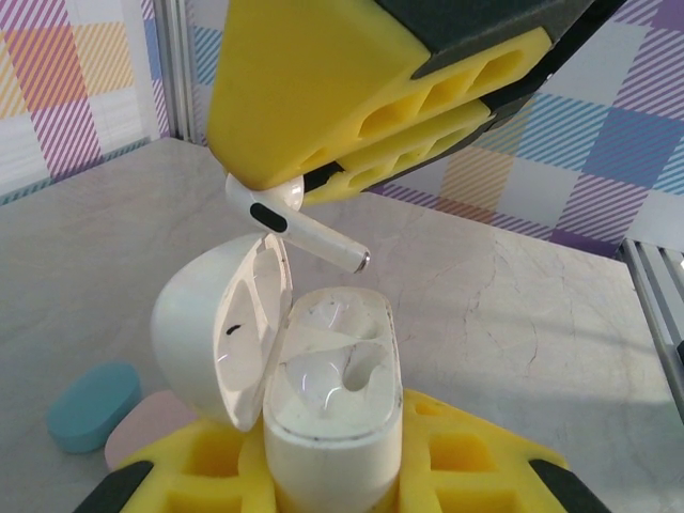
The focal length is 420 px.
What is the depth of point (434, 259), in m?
0.487
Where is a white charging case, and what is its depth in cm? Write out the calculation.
Position in the image: (243, 353)
Opposite edges: (200, 257), (396, 473)
Apparent span = sqrt((396 - 200)^2 + (473 - 257)^2) = 292 px
Real span: about 4.3 cm
Depth = focal length * real span / apparent span = 420 * 4.3 / 292 = 6.2 cm
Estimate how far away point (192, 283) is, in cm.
6.0
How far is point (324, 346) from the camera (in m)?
0.072
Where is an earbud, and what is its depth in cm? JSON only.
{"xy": [271, 208], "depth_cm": 7.8}
